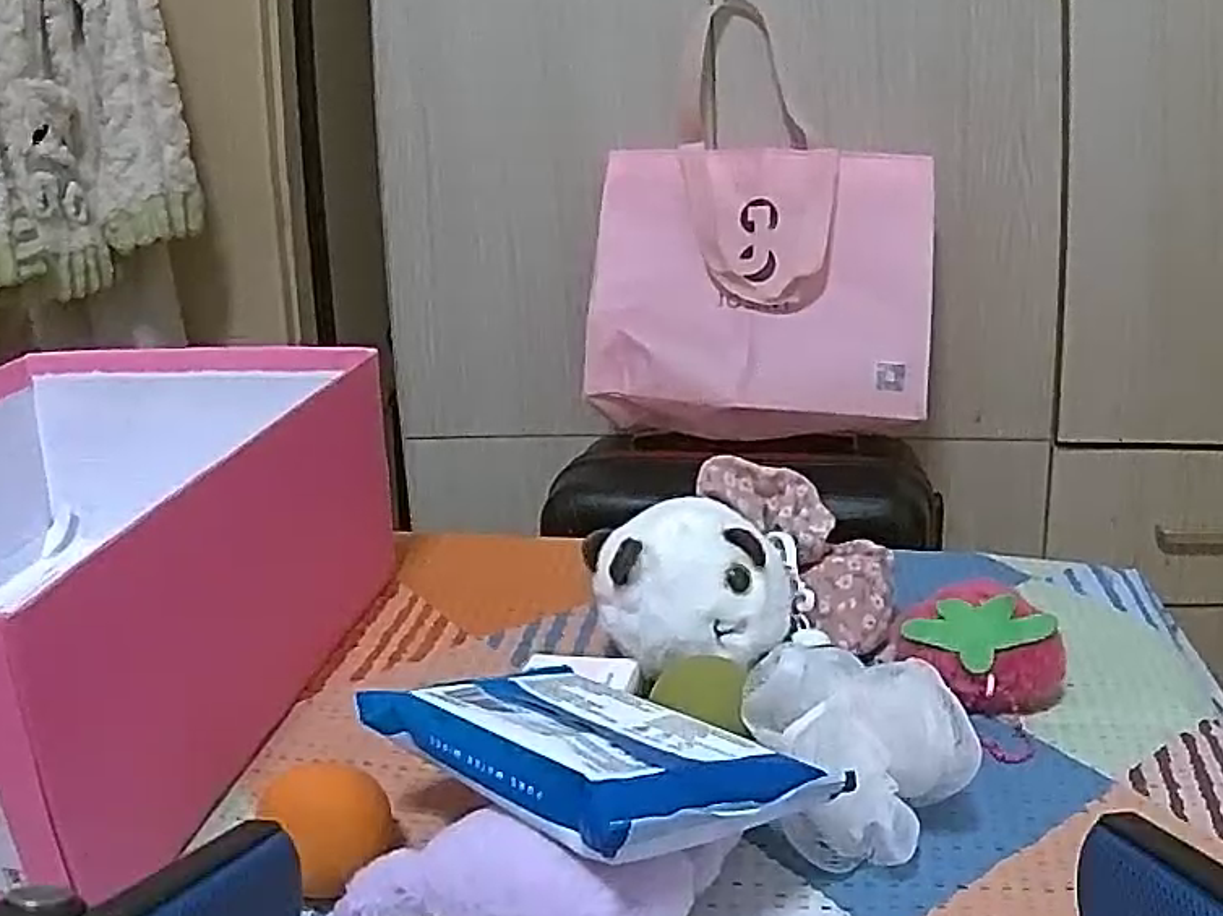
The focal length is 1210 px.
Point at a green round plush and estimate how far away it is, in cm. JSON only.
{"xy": [699, 688], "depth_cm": 39.7}
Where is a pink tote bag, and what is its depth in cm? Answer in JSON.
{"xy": [763, 284], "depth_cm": 109.5}
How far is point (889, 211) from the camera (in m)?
1.08
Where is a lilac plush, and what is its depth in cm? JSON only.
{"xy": [519, 900], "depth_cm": 30.1}
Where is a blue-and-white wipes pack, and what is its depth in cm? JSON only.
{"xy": [600, 767], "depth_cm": 30.5}
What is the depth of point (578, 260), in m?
1.22
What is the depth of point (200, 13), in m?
1.25
